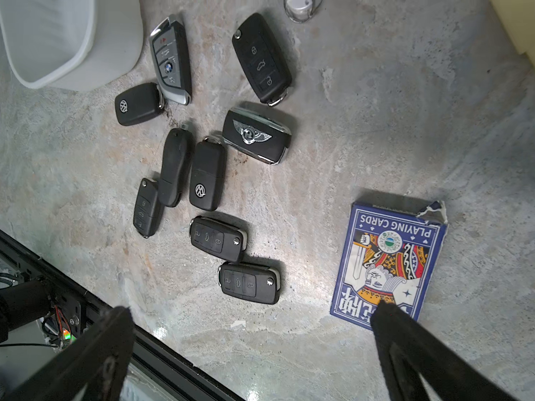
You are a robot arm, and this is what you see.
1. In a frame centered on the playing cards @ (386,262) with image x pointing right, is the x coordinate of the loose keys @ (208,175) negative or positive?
Negative
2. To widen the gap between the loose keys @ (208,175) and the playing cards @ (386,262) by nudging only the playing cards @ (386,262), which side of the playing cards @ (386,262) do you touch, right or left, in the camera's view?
Left
